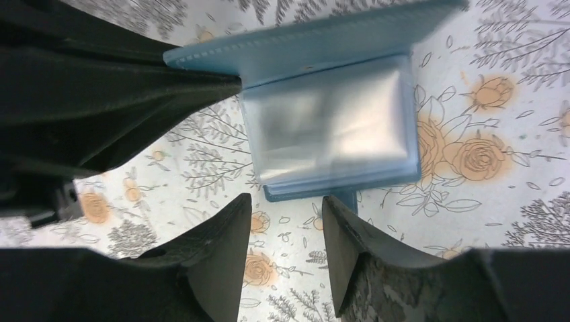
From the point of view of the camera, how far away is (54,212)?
4.67 inches

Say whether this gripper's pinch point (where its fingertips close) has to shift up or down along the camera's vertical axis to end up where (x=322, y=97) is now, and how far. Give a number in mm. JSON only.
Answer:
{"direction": "up", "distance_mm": 56}

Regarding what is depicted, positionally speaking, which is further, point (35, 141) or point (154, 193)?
point (154, 193)

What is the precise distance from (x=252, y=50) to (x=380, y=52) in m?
0.070

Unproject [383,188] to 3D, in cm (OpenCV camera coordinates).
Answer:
(6.3, 1.6, 19.1)

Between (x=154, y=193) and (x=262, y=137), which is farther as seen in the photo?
(x=154, y=193)

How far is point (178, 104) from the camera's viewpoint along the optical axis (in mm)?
131

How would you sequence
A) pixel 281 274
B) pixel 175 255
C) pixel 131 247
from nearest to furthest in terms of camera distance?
1. pixel 175 255
2. pixel 281 274
3. pixel 131 247

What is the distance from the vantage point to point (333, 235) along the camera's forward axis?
11.1 cm

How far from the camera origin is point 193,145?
0.213 meters

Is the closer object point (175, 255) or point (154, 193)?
point (175, 255)

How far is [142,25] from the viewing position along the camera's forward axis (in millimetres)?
204

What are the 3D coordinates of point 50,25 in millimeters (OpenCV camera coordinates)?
(-69, -41, 84)

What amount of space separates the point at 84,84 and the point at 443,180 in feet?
0.622

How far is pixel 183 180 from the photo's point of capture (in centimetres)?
22.1

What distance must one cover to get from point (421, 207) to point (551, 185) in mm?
74

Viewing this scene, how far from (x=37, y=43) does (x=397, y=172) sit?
17.1 cm

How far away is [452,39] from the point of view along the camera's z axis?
0.167m

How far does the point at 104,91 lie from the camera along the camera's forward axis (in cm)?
9.1

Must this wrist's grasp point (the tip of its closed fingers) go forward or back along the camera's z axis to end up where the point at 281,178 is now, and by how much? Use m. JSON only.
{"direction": "forward", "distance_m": 0.034}

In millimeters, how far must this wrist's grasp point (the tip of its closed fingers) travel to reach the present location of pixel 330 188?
46

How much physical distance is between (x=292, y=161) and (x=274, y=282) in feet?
0.335

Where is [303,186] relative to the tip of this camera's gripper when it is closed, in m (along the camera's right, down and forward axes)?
(0.011, -0.004, 0.037)

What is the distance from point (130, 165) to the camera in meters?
0.228

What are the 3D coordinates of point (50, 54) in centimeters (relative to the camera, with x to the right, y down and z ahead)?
(-6.8, -3.2, 8.2)

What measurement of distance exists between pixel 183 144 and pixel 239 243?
0.125 m

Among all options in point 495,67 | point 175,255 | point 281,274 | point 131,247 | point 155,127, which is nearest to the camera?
point 175,255
